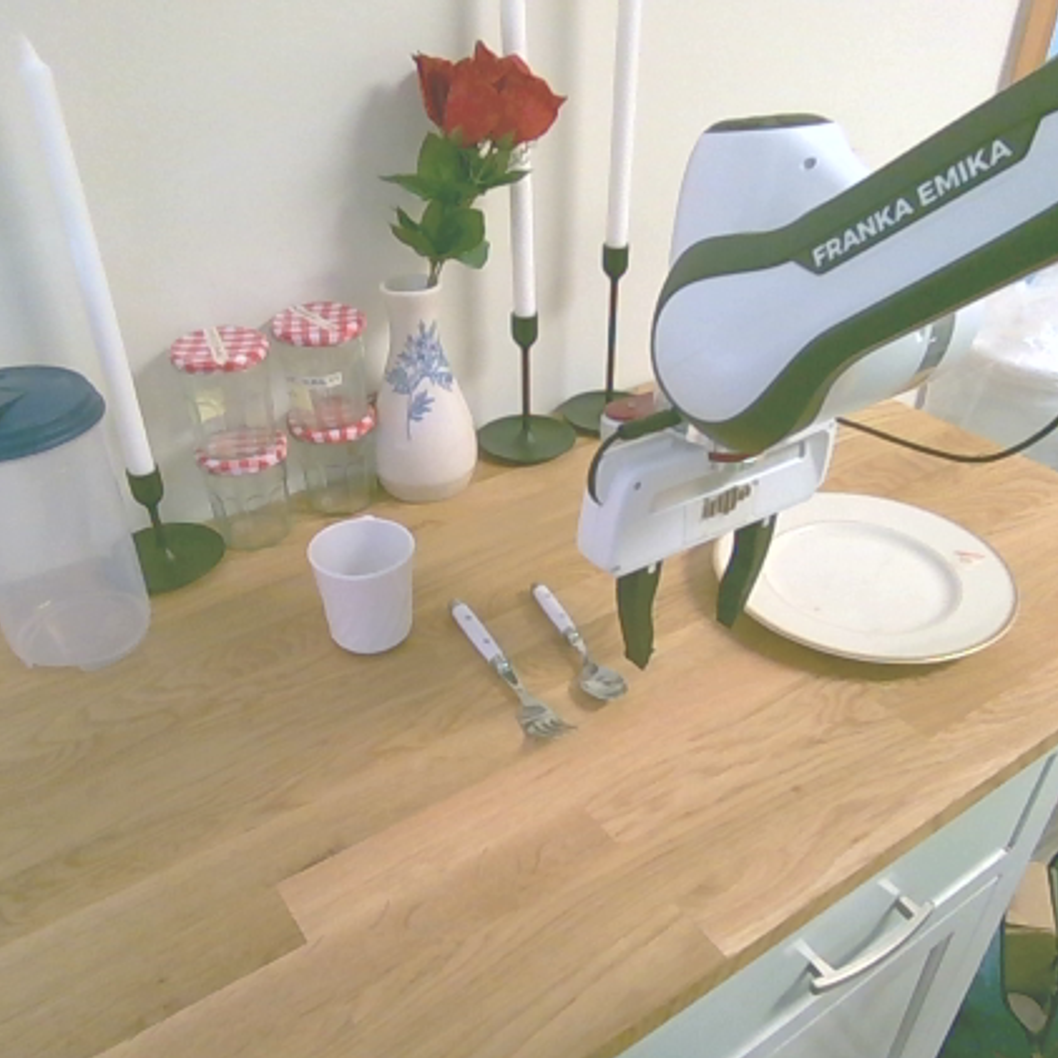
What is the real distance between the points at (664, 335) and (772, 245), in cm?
6.6
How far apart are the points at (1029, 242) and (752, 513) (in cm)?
32.6
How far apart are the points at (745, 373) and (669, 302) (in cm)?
5.5
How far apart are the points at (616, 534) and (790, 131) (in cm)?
23.2
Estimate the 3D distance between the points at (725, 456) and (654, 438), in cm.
4.8
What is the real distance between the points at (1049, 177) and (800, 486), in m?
0.351
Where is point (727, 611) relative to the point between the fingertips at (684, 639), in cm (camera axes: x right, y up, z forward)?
3.4, 2.0, 1.1
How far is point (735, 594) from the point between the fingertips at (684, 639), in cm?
4.9
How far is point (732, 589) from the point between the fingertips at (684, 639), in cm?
5.1
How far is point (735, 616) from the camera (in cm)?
73.0
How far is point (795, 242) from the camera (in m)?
0.406
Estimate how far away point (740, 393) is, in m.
0.440
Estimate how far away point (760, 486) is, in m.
0.653
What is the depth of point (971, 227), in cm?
35.6
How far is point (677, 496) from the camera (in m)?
0.613
